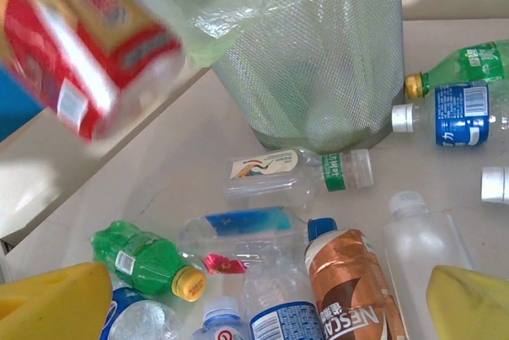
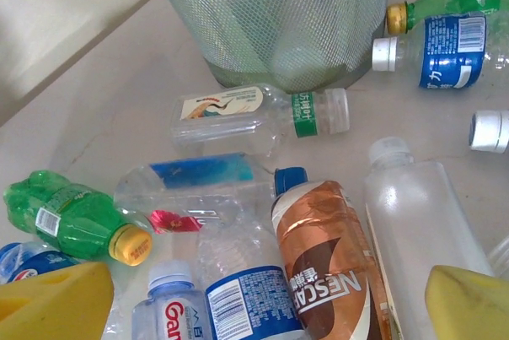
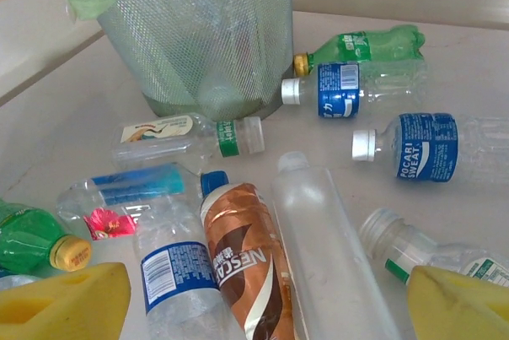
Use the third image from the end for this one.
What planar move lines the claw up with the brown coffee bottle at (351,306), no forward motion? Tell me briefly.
It needs 5.8 centimetres to the right and 12.1 centimetres down.

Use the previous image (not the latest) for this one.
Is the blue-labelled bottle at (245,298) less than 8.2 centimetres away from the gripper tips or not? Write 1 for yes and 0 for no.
0

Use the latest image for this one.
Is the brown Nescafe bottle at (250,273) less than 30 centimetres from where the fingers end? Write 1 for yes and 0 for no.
1

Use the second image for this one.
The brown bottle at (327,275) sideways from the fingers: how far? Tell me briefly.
3.5 centimetres to the right, roughly.

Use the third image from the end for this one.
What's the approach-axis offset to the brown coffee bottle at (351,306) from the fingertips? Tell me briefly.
Approximately 9.2 centimetres.

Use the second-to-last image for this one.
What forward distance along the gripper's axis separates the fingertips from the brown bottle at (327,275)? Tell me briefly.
Approx. 7.3 centimetres.

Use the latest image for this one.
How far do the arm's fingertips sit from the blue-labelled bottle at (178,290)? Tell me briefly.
Around 16.5 centimetres, I'd say.

